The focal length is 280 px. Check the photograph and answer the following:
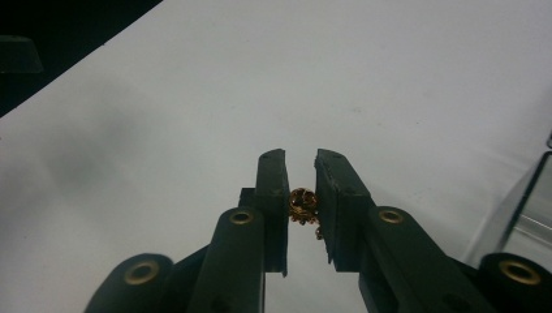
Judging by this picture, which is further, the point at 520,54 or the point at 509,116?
the point at 520,54

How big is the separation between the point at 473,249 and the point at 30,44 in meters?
0.31

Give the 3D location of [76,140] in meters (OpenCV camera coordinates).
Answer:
(-0.193, -0.015, 0.272)

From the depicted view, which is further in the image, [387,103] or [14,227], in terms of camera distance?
[14,227]

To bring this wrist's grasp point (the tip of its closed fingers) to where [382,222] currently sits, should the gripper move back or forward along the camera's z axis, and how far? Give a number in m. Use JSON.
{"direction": "back", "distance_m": 0.046}

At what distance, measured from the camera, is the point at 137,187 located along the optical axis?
0.723 ft

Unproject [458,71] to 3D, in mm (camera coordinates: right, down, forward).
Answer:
(136, -63, 208)

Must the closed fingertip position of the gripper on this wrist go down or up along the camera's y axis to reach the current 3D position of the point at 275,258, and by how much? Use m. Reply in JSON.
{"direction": "down", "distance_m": 0.021}

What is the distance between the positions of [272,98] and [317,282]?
0.483ft

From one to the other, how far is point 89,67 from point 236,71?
0.21m

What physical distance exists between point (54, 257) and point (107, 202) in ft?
0.16

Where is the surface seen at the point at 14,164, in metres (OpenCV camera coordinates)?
(-0.253, 0.009, 0.273)

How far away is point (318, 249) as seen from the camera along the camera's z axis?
0.532 feet

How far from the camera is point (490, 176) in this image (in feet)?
0.53

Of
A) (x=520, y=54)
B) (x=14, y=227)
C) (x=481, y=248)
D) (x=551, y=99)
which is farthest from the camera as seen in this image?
(x=14, y=227)

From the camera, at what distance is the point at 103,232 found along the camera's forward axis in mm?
205

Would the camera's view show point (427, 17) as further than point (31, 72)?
Yes

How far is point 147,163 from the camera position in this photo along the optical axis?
23.2 centimetres

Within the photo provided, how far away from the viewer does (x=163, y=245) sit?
0.614 ft

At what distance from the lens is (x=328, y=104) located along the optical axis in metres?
0.22

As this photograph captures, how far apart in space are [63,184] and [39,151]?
65 millimetres

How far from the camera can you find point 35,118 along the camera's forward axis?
12.20 inches

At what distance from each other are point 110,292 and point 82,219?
0.672 ft

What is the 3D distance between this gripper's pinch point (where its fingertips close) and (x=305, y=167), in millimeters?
83

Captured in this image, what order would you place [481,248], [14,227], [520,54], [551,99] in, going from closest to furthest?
[481,248], [551,99], [520,54], [14,227]

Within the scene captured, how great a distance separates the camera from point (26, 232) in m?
0.22

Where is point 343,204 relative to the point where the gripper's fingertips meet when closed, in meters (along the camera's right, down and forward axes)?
(0.009, 0.006, -0.039)
